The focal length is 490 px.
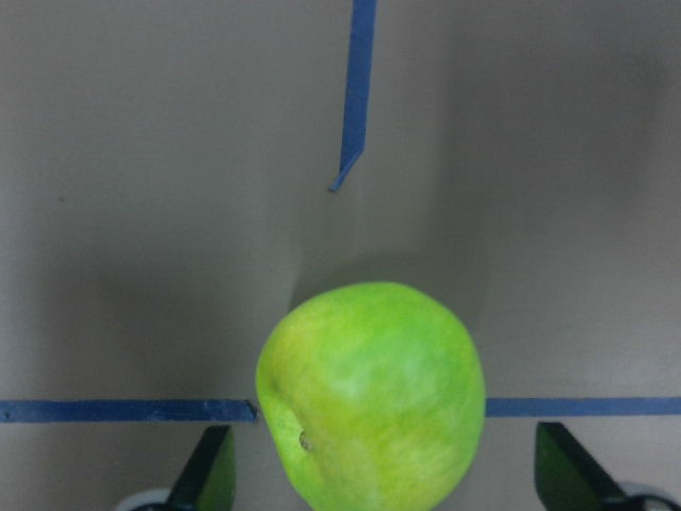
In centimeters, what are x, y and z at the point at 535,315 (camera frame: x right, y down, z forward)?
(9.4, 2.9, 23.8)

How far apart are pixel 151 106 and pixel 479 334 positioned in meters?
0.17

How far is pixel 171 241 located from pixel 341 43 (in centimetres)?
10.9

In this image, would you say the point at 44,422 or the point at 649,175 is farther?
the point at 649,175

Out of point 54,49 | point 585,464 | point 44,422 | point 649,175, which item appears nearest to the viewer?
point 585,464

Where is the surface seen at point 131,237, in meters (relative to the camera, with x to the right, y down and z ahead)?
(-0.086, -0.007, 0.204)

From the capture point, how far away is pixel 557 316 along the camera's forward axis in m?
0.24

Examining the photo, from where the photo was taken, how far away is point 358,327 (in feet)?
0.57

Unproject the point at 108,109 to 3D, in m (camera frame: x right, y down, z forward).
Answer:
(-0.092, -0.058, 0.196)

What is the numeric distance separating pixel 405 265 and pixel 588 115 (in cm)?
10.9

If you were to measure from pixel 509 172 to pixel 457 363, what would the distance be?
9.5 centimetres

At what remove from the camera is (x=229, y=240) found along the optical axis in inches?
8.28

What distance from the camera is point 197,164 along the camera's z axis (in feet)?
0.67

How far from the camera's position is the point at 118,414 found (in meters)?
0.21

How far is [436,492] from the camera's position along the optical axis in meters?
0.18

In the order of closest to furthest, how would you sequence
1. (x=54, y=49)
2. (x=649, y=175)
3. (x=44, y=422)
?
(x=54, y=49), (x=44, y=422), (x=649, y=175)

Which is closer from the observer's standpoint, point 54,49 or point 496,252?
point 54,49

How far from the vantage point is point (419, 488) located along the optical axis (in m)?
0.18

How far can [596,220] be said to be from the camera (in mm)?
235

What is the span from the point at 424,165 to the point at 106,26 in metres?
0.14

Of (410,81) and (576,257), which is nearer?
(410,81)

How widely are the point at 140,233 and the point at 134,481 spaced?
0.11 metres

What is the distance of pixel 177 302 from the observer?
0.21m
